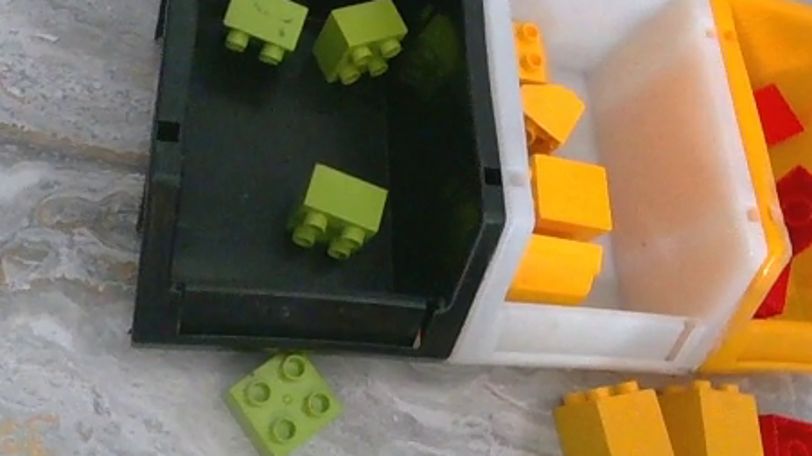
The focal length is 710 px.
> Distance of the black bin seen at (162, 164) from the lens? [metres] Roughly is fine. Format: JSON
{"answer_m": 0.21}
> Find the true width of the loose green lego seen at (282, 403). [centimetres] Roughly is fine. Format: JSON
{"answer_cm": 3}
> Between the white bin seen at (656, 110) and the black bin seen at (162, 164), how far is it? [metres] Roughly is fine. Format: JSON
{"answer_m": 0.24}
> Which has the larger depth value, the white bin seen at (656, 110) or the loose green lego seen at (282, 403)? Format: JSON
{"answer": "white bin"}
